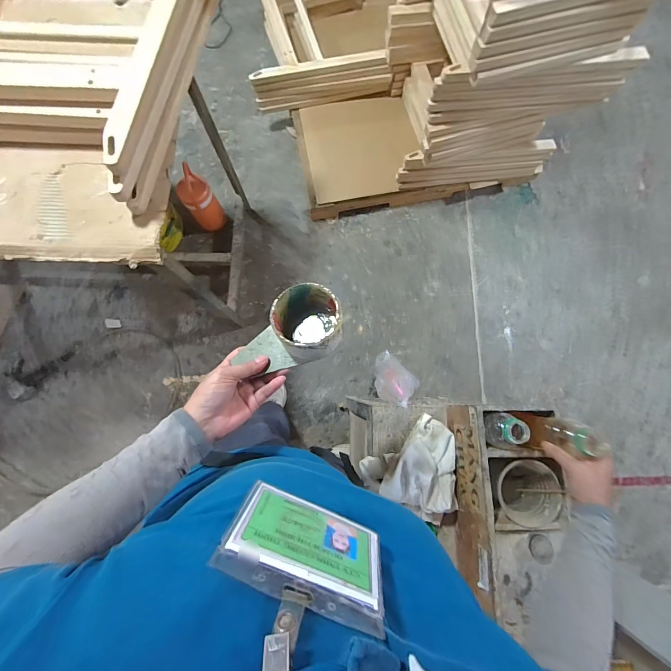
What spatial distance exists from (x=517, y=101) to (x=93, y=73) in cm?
110.9

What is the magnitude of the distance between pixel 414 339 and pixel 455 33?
1.013 m

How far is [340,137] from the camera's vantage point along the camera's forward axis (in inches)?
61.87

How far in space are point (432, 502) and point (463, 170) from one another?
123.5cm

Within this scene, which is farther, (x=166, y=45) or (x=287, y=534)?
(x=166, y=45)

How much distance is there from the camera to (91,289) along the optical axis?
4.728ft

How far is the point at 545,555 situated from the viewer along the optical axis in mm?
567

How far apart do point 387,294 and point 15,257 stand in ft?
3.734

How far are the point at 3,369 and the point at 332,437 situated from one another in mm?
1343

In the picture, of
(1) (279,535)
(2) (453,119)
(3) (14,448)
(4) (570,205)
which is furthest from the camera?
(4) (570,205)

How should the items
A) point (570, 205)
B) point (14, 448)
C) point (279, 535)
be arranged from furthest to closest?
point (570, 205)
point (14, 448)
point (279, 535)

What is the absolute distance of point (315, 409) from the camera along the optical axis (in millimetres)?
1343

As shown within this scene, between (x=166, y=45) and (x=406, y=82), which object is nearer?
(x=166, y=45)

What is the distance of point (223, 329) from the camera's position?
1.424 metres

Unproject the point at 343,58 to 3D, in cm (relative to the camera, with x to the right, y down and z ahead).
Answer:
(3.3, -106.8, 130.8)

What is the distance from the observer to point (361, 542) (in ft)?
0.776

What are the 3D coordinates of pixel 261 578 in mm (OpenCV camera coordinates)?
(-39, 129, 182)

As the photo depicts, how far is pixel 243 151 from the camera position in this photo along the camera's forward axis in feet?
5.069

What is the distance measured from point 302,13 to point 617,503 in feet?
7.570

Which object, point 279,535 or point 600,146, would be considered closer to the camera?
point 279,535

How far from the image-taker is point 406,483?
2.191 feet

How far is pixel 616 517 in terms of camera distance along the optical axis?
1.222m

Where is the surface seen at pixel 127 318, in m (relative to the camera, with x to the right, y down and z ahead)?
(-0.863, -0.071, 1.415)
